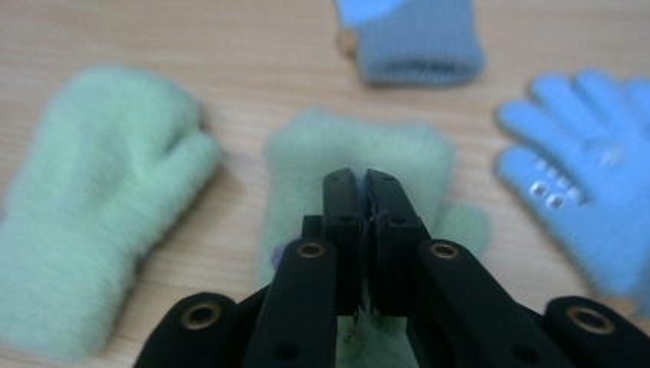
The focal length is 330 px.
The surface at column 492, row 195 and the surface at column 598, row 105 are 6.4 cm apart.
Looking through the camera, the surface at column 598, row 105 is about 14.3 cm away.
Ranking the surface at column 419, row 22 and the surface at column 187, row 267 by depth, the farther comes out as the surface at column 419, row 22.
